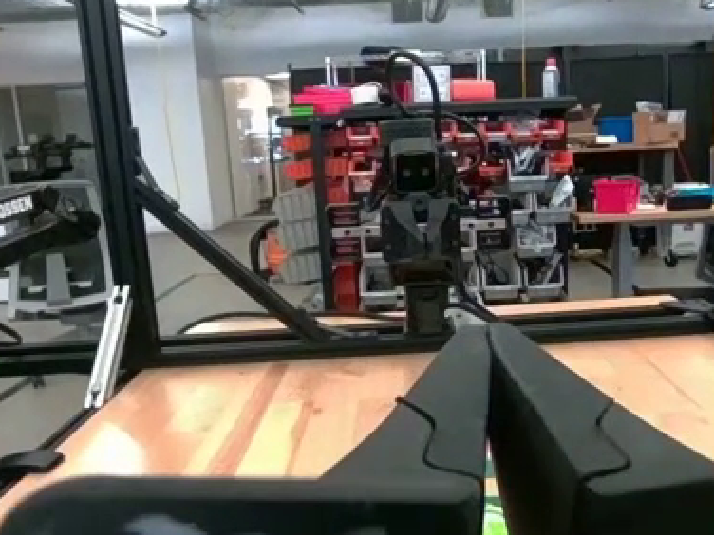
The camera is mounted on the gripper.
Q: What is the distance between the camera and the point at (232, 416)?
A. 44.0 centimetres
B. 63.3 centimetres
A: B
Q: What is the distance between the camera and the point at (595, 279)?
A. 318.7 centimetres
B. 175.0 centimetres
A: A
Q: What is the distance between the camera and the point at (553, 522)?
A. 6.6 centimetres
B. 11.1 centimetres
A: A
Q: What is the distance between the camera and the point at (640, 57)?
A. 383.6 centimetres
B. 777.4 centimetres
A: A
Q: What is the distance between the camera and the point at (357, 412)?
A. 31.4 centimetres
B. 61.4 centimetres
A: B
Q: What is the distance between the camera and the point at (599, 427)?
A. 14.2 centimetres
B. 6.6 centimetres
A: B
